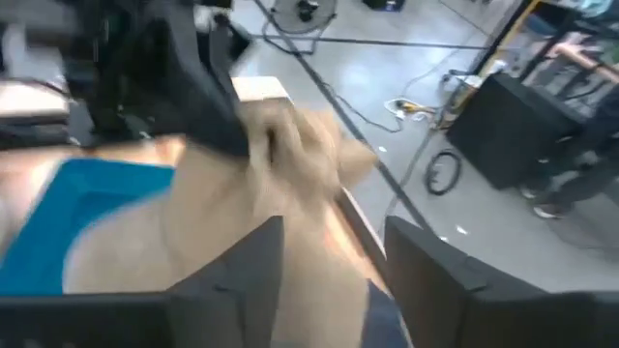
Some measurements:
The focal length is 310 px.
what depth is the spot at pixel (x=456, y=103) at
263 centimeters
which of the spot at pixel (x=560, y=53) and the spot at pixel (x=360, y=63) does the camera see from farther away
The spot at pixel (x=360, y=63)
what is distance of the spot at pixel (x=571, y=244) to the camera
209 centimeters
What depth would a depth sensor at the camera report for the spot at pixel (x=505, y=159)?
216 centimeters
